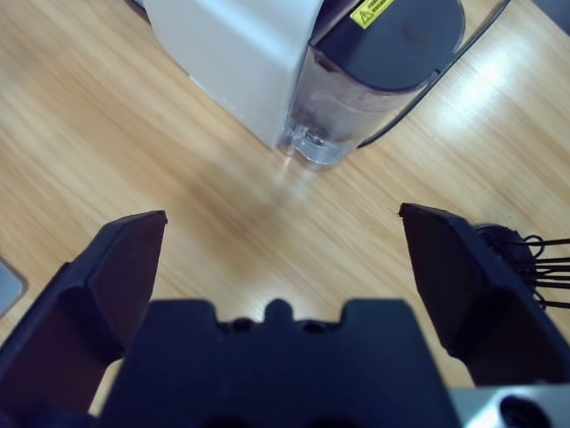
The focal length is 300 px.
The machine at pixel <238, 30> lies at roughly 21.0 cm from the camera.
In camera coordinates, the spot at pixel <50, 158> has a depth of 30.9 cm.
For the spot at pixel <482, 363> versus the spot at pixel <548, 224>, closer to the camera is the spot at pixel <482, 363>.
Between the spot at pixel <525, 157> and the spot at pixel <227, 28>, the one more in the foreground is the spot at pixel <227, 28>.
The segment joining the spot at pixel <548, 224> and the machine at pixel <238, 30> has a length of 41.7 cm.
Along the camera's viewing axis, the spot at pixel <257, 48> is 21.1 cm out.
